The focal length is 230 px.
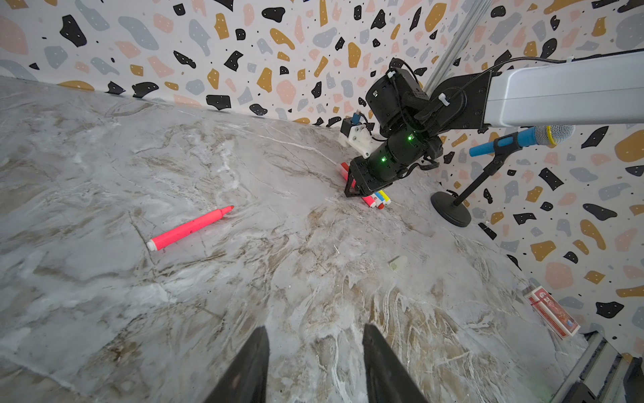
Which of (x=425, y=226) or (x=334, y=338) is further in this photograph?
(x=425, y=226)

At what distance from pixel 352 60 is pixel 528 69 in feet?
1.552

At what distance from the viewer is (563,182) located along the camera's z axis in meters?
0.543

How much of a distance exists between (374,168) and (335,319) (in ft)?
0.792

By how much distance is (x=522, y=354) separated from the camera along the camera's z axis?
0.388m

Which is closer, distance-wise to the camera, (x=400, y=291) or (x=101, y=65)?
(x=400, y=291)

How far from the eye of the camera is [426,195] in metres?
0.643

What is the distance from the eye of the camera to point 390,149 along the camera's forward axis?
14.41 inches

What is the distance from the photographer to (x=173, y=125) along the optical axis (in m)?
0.450

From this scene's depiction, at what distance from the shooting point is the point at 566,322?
1.512ft

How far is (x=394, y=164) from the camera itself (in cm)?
37.8

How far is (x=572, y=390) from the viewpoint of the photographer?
0.373m

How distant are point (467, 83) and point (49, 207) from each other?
52.5cm

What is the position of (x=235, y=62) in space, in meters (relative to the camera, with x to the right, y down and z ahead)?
(-0.194, -0.319, 0.525)

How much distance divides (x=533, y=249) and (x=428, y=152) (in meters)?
0.511

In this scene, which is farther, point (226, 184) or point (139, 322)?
point (226, 184)

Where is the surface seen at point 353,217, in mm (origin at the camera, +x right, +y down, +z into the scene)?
(72, 16, 464)
